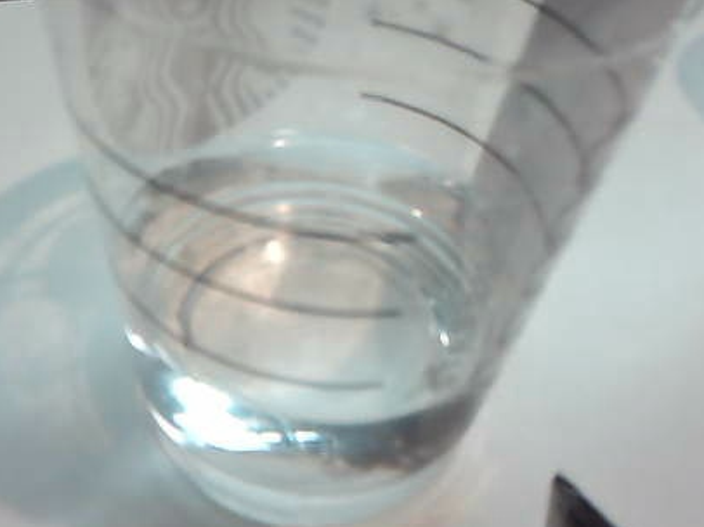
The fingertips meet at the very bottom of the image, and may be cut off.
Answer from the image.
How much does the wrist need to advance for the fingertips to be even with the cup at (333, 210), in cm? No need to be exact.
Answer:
10 centimetres
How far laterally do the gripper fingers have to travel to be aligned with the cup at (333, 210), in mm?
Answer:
right: 13 millimetres
